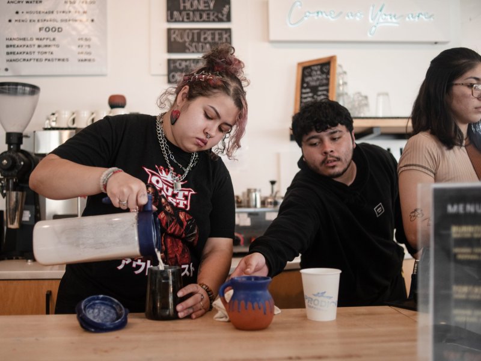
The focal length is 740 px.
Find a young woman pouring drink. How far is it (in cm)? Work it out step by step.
Location: (172, 177)
Edges: (73, 311), (225, 44)
Size in pixels = √((225 - 73)² + (311 - 44)²) = 307 px
Physical size ≈ 81.7 cm
Distance from the camera = focal length · physical size / size in pixels = 740 · 81.7 / 307 = 196.9 cm
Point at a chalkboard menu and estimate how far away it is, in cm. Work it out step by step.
Location: (196, 39)
Edges: (167, 41), (231, 35)
Size in pixels = √((231 - 167)² + (41 - 35)²) = 64 px
Physical size ≈ 32.5 cm
Distance from the camera = focal length · physical size / size in pixels = 740 · 32.5 / 64 = 375.8 cm
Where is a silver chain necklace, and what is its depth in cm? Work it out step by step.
Location: (171, 156)
Edges: (157, 115), (181, 188)
Size in pixels = √((181 - 157)² + (188 - 115)²) = 77 px
Physical size ≈ 20.8 cm
Distance from the camera = focal length · physical size / size in pixels = 740 · 20.8 / 77 = 199.9 cm
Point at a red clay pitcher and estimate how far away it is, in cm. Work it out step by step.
Location: (249, 302)
Edges: (238, 277), (260, 329)
Size in pixels = √((260 - 238)² + (329 - 277)²) = 56 px
Physical size ≈ 12.4 cm
Distance from the camera = focal length · physical size / size in pixels = 740 · 12.4 / 56 = 163.9 cm
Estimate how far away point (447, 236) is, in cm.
131.9
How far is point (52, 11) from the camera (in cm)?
365.9
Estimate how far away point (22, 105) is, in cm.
307.7
